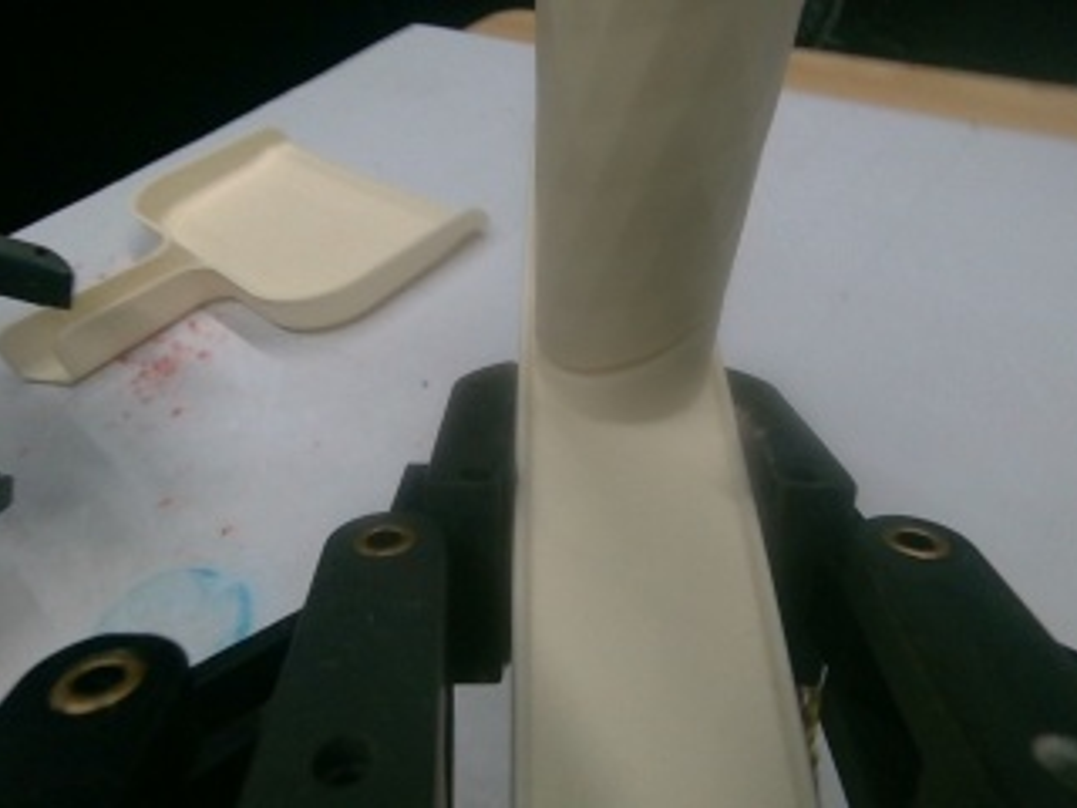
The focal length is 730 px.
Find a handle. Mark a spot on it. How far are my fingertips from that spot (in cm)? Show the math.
Where the fingertips would meet: at (605, 446), depth ≈ 11.2 cm
Handle: at (58, 345), depth ≈ 29.0 cm
Ahead = object depth - fingertip depth = 29.0 - 11.2 = 17.8 cm
Right of the fingertips ≈ -20.4 cm
Down from the fingertips ≈ -3.0 cm
Straight-line distance = √(ahead² + right² + down²) = √(17.8² + (-20.4)² + (-3.0)²) = 27.2 cm
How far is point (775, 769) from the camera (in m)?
0.065
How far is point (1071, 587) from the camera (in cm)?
18.8
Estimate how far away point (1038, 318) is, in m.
0.258
